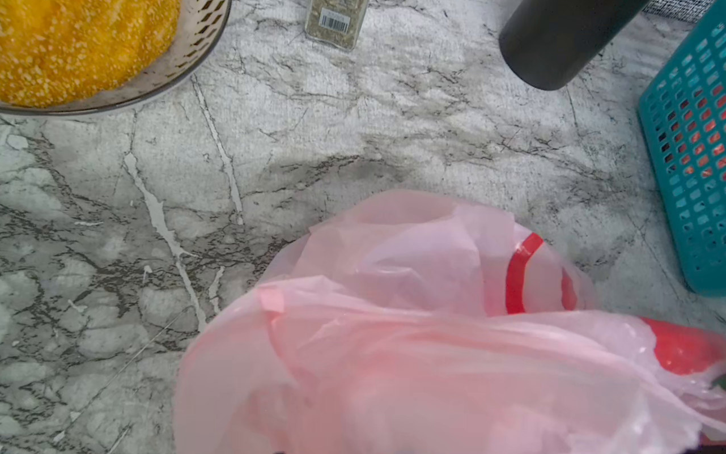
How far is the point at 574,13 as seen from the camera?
1.031 ft

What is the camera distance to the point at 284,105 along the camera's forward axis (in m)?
0.276

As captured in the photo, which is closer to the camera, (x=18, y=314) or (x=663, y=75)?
(x=18, y=314)

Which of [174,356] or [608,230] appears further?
[608,230]

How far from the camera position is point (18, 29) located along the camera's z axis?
0.568 feet

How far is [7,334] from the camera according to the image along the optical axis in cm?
17.4

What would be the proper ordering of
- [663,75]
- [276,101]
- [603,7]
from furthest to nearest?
[663,75] → [603,7] → [276,101]

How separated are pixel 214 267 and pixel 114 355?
0.217 feet

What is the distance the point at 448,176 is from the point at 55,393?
0.897ft

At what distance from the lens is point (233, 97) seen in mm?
265

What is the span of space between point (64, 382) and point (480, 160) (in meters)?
0.304

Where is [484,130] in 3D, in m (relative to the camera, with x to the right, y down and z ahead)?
(0.098, -0.073, 0.327)

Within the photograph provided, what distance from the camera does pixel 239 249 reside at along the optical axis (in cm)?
22.7

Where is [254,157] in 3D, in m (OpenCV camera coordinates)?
(-0.073, -0.043, 0.253)

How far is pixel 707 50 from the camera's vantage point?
331 millimetres

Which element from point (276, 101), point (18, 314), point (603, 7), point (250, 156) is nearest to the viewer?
point (18, 314)

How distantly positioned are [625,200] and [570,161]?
0.057 m

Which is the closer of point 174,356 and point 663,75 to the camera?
point 174,356

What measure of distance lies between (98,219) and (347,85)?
0.636 ft

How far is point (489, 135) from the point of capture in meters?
0.327

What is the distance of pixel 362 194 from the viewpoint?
269 millimetres

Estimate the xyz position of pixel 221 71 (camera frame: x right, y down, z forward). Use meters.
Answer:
(-0.101, -0.103, 0.270)

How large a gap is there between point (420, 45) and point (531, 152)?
0.418 ft
